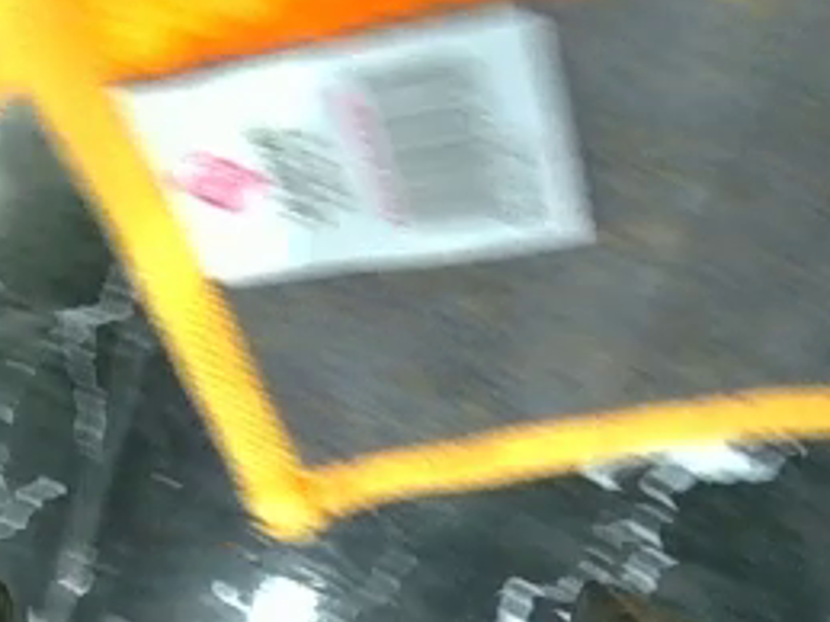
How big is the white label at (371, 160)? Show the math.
True size ≈ 4.6 cm
Edges: (176, 201), (569, 120)
Size in the image = √((569 - 176)² + (201 - 120)²) = 401 px
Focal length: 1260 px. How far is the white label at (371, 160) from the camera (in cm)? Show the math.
Distance = focal length · true size / size in the image = 1260 · 4.6 / 401 = 14.5 cm
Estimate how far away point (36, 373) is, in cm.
17.5
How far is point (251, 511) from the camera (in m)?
0.182
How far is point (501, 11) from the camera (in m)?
0.128
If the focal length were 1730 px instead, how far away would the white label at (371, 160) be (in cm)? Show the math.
Distance = focal length · true size / size in the image = 1730 · 4.6 / 401 = 19.8 cm
